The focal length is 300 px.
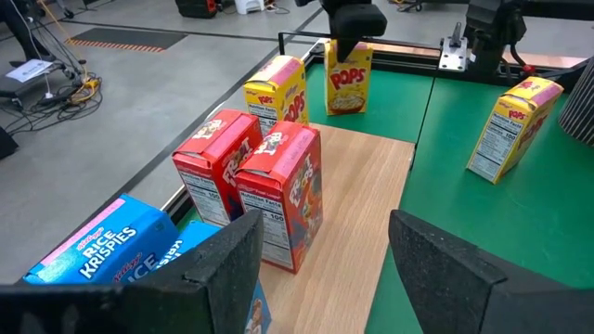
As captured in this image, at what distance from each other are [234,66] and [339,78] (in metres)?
2.532

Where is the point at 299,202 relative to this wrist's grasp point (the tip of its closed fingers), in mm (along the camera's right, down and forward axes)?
(-10, 7, 135)

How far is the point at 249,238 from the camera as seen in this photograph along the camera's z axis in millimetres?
86

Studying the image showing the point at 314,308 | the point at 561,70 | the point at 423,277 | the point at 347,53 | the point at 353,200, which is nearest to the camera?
the point at 423,277

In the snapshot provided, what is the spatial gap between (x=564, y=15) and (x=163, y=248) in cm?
111.5

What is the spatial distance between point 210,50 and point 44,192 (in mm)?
2017

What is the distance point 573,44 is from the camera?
214.8 centimetres

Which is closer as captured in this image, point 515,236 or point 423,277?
point 423,277

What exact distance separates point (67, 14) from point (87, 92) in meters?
2.644

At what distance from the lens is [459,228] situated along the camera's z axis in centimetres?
36.4

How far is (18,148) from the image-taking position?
82.55 inches

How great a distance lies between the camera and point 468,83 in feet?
1.995

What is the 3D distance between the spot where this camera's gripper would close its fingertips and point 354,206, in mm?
241

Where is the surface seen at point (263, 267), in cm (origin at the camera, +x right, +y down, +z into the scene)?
(-3.6, 9.6, 29.5)

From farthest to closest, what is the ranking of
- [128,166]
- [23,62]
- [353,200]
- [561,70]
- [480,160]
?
[23,62] → [128,166] → [561,70] → [480,160] → [353,200]

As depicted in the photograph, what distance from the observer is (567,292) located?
0.043 m

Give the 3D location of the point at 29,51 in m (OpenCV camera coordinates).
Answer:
(-2.412, -1.058, 2.657)

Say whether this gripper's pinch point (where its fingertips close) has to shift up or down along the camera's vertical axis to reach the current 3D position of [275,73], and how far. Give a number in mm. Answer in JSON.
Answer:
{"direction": "up", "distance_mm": 122}

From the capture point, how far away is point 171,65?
9.561 feet

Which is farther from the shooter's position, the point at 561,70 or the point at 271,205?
the point at 561,70

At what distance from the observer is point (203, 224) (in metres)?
0.184

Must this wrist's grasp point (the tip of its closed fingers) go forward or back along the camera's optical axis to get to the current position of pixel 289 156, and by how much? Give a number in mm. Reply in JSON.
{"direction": "forward", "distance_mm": 115}

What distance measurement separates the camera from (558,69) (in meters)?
0.590

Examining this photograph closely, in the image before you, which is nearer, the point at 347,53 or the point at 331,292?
the point at 331,292

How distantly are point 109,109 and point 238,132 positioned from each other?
2645 millimetres

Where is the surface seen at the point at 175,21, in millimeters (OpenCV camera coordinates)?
(-1599, -1916, 3853)

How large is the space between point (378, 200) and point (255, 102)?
177mm
